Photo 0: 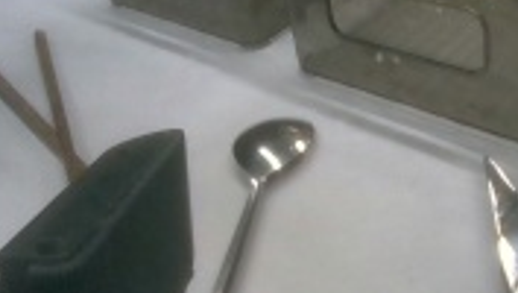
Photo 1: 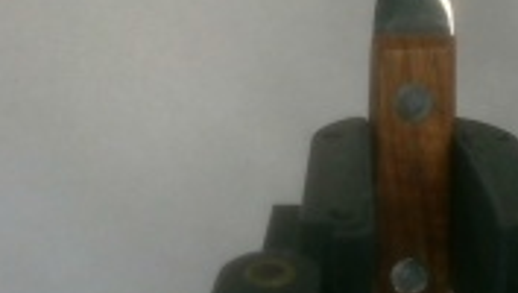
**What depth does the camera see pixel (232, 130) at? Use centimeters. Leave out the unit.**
16.1

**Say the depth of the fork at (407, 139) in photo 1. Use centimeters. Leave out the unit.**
8.1

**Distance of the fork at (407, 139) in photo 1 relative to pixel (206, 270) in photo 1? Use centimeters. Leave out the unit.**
9.1

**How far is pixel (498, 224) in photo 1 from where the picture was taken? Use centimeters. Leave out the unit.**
6.6

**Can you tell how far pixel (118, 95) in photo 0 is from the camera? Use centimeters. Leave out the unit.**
36.6

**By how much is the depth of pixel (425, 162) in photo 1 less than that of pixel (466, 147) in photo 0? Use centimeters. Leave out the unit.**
19.2

